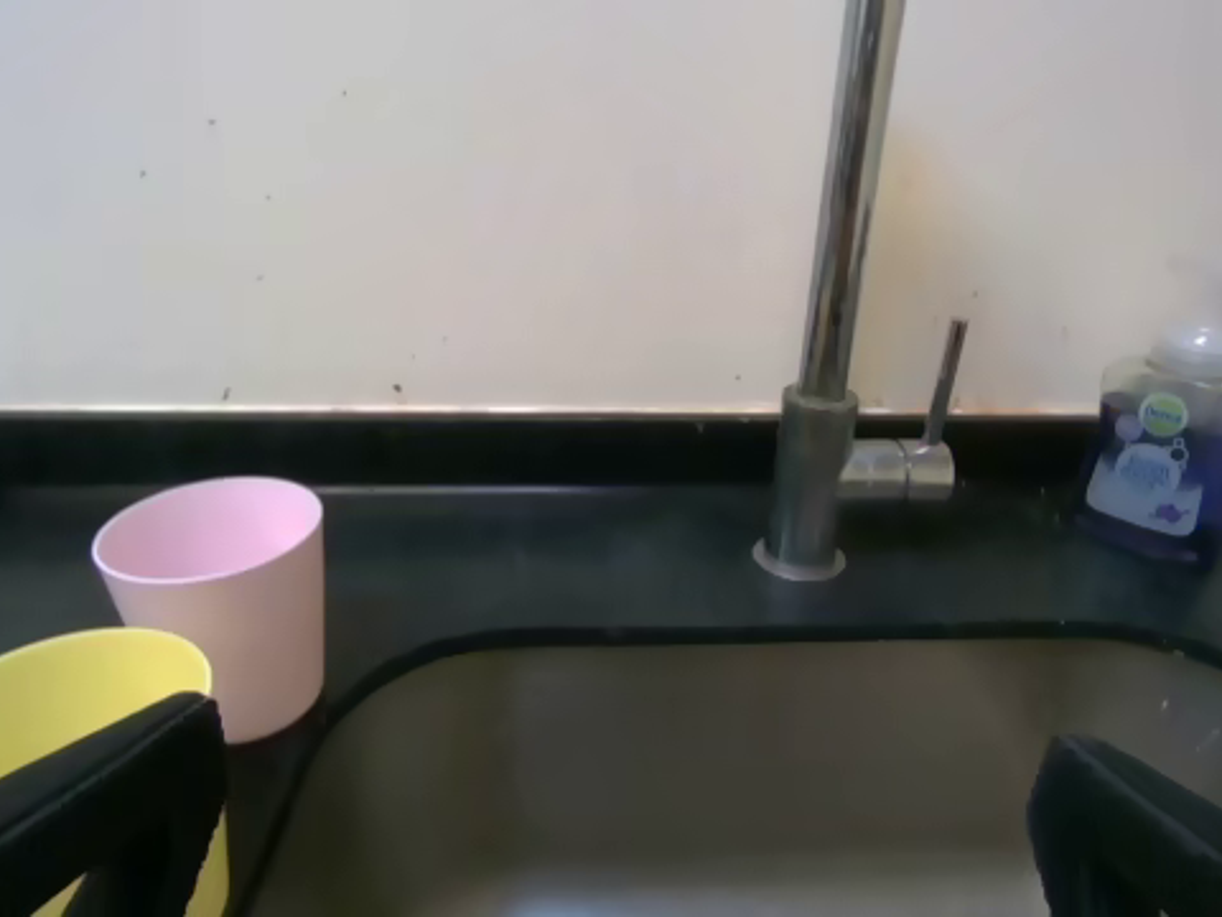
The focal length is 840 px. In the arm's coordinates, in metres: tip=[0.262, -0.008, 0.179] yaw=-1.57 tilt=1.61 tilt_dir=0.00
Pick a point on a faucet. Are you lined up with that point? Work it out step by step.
Faucet: pixel (836, 284)
Going straight down, the gripper lands: below the image
Gap right in the image ≈ 0.087 m
Gap up in the image ≈ 0.296 m
Image right, in the arm's axes = (cos(yaw), sin(yaw)) = (cos(-1.57), sin(-1.57)) = (0.001, -1.000)
Image up, in the arm's axes = (-sin(yaw), cos(yaw)) = (1.000, 0.001)
Move = gap right · image right + gap up · image up = 0.087 · (0.001, -1.000) + 0.296 · (1.000, 0.001) = (0.296, -0.087) m
Target = tip + move = (0.262, -0.008) + (0.296, -0.087) = (0.558, -0.095) m
Distance to move = √(0.296² + (-0.087)²) = 0.309 m
Lined up (within 0.02 m)? 0.309 ≥ 0.02, so no
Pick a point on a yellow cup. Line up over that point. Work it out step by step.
Yellow cup: pixel (31, 701)
Going straight down, the gripper lands: below the image
Gap right in the image ≈ -0.179 m
Gap up in the image ≈ 0.107 m
Image right, in the arm's axes = (cos(yaw), sin(yaw)) = (cos(-1.57), sin(-1.57)) = (0.001, -1.000)
Image up, in the arm's axes = (-sin(yaw), cos(yaw)) = (1.000, 0.001)
Move = gap right · image right + gap up · image up = -0.179 · (0.001, -1.000) + 0.107 · (1.000, 0.001) = (0.107, 0.179) m
Target = tip + move = (0.262, -0.008) + (0.107, 0.179) = (0.369, 0.171) m
Distance to move = √(0.107² + 0.179²) = 0.209 m
Lined up to begin with (within 0.02 m)? 0.209 ≥ 0.02, so no
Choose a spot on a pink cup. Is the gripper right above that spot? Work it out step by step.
Pink cup: pixel (215, 599)
Going straight down, the gripper lands: below the image
Gap right in the image ≈ -0.144 m
Gap up in the image ≈ 0.152 m
Image right, in the arm's axes = (cos(yaw), sin(yaw)) = (cos(-1.57), sin(-1.57)) = (0.001, -1.000)
Image up, in the arm's axes = (-sin(yaw), cos(yaw)) = (1.000, 0.001)
Move = gap right · image right + gap up · image up = -0.144 · (0.001, -1.000) + 0.152 · (1.000, 0.001) = (0.152, 0.144) m
Target = tip + move = (0.262, -0.008) + (0.152, 0.144) = (0.414, 0.136) m
Distance to move = √(0.152² + 0.144²) = 0.209 m
Lined up (within 0.02 m)? 0.209 ≥ 0.02, so no
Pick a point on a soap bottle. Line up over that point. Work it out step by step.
Soap bottle: pixel (1185, 441)
Going straight down, the gripper lands: below the image
Gap right in the image ≈ 0.282 m
Gap up in the image ≈ 0.322 m
Image right, in the arm's axes = (cos(yaw), sin(yaw)) = (cos(-1.57), sin(-1.57)) = (0.001, -1.000)
Image up, in the arm's axes = (-sin(yaw), cos(yaw)) = (1.000, 0.001)
Move = gap right · image right + gap up · image up = 0.282 · (0.001, -1.000) + 0.322 · (1.000, 0.001) = (0.322, -0.282) m
Target = tip + move = (0.262, -0.008) + (0.322, -0.282) = (0.584, -0.290) m
Distance to move = √(0.322² + (-0.282)²) = 0.428 m
Lined up to begin with (within 0.02 m)? 0.428 ≥ 0.02, so no
